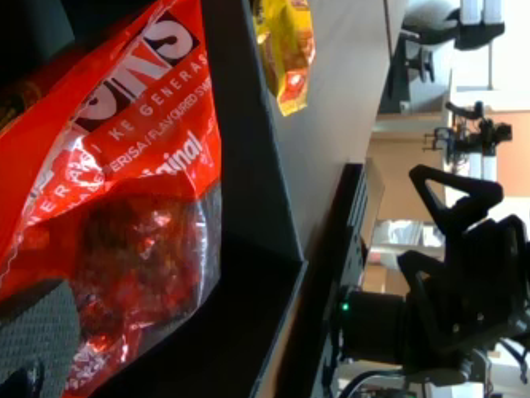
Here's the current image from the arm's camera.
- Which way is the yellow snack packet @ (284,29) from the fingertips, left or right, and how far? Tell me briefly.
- 1.7 cm left, more or less.
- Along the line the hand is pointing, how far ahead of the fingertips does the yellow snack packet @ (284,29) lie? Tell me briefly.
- 28.6 cm ahead.
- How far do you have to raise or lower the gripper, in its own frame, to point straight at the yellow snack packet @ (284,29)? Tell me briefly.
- Shift 2.9 cm down.
